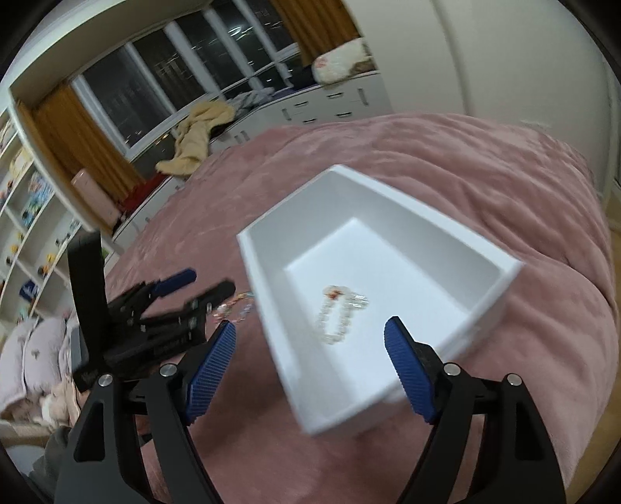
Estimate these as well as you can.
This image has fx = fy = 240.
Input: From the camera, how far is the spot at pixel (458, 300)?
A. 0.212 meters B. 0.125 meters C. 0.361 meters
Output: A
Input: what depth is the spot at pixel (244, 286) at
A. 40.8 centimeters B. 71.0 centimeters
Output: A
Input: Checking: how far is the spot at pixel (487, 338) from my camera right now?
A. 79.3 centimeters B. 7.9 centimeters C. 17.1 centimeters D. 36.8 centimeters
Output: C
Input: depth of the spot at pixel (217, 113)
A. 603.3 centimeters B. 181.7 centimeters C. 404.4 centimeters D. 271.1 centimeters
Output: B
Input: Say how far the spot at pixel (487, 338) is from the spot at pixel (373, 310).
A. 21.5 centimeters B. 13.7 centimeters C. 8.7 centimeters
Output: B
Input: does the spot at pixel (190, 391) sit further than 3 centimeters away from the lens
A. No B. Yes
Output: B
